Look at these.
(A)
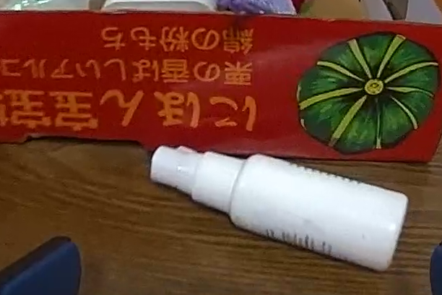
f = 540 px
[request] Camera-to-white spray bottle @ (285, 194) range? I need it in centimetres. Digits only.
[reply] 18.5
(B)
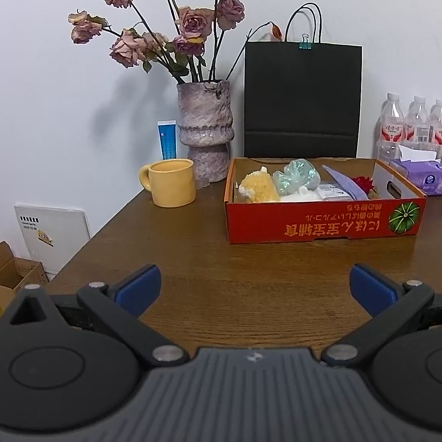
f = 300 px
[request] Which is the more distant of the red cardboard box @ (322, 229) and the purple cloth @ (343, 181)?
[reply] purple cloth
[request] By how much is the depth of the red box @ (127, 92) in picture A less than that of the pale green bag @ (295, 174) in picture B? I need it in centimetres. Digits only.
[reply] 28.1
